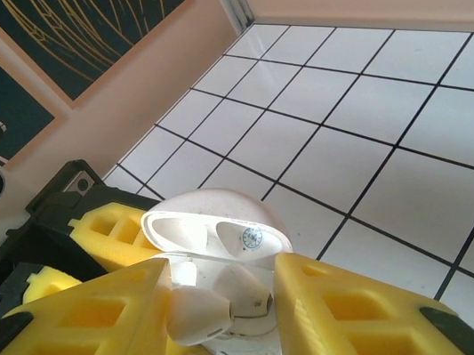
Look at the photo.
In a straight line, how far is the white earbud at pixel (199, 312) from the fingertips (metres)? 0.011 m
